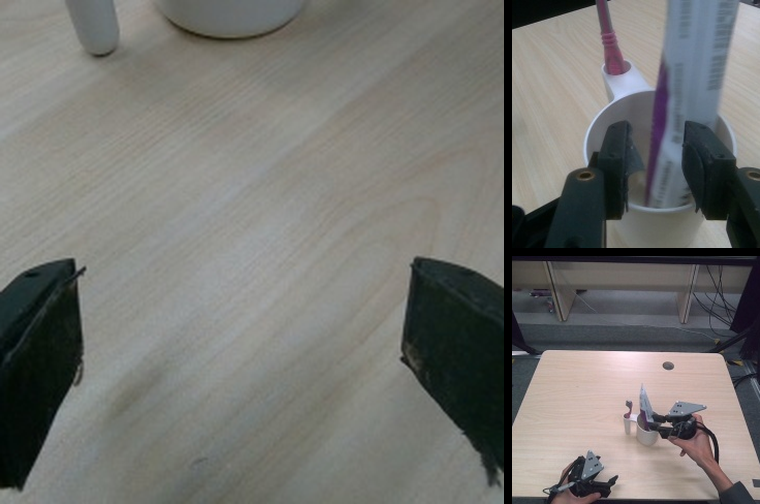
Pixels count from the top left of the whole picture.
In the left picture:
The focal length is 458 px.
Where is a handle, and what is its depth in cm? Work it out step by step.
Position in the image: (93, 26)
Edge pixels: (74, 28), (118, 28)
Size in pixels = 118 - 74 = 44 px
Actual size ≈ 1.7 cm
Depth = focal length × actual size / size in pixels = 458 × 1.7 / 44 = 17.7 cm
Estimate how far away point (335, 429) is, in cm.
11.6
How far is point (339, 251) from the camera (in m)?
0.142
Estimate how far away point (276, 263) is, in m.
0.140
